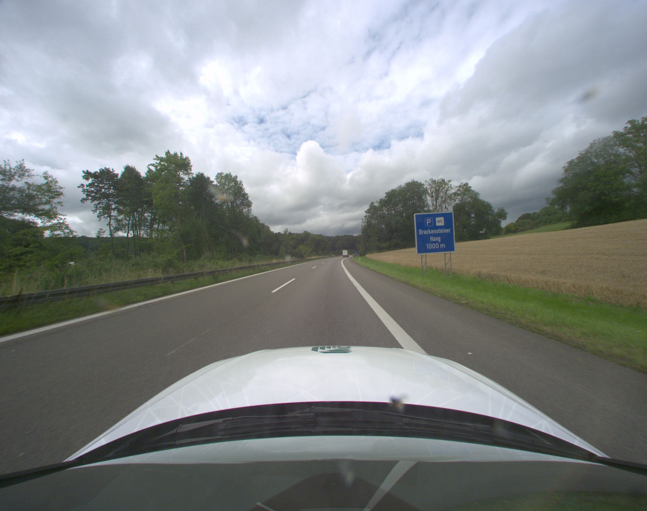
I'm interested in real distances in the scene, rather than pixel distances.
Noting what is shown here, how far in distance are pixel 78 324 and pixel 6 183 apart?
64.2ft

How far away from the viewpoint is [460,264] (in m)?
23.3

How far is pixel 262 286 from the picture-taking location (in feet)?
39.5

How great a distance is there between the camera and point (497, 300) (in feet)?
22.3

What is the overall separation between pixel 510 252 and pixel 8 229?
41394 mm

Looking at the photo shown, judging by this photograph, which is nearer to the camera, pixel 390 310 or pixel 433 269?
pixel 390 310

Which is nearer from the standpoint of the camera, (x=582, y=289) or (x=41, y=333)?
(x=41, y=333)

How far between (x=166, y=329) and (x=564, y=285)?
49.4ft

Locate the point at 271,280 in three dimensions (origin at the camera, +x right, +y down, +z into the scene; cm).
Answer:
(-362, 163, 1541)

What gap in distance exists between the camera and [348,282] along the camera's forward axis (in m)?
13.7

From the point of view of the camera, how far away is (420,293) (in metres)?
9.54

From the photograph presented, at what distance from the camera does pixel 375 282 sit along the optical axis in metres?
13.5

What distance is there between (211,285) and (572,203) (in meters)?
77.4

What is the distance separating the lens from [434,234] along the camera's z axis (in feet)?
59.0

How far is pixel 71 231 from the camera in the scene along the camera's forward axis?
89.4 ft

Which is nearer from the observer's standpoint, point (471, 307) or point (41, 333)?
point (41, 333)

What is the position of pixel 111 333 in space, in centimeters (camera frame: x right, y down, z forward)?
(-438, 158, 490)

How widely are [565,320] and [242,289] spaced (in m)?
10.8

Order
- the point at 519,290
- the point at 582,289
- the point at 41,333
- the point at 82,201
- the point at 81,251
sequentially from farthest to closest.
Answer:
1. the point at 82,201
2. the point at 81,251
3. the point at 519,290
4. the point at 582,289
5. the point at 41,333

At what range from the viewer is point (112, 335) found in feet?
15.7

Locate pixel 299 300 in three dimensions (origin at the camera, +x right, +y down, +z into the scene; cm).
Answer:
(-98, 156, 819)

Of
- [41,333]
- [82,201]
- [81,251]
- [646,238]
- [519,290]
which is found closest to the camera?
[41,333]

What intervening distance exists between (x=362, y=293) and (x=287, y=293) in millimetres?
2963
